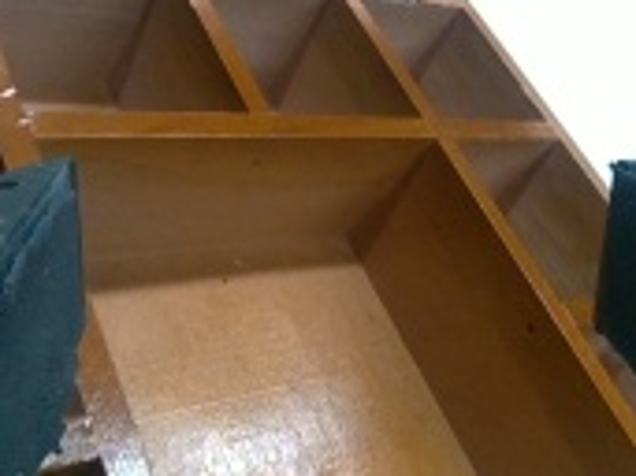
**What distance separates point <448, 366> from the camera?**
0.236 metres.

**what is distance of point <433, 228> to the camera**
0.236 metres.

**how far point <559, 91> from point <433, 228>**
0.221 metres.

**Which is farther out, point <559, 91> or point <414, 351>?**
Point <559, 91>.

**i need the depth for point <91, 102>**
0.238 metres.

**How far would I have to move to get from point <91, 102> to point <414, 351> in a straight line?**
0.122 metres.

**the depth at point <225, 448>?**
0.194 metres.

